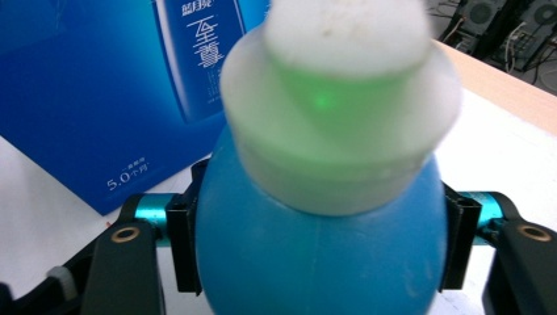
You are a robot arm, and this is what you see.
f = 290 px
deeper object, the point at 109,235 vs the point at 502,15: The point at 502,15.
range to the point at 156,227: 0.08 meters.
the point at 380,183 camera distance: 0.06 meters.
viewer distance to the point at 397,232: 0.07 meters.
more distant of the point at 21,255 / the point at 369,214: The point at 21,255.
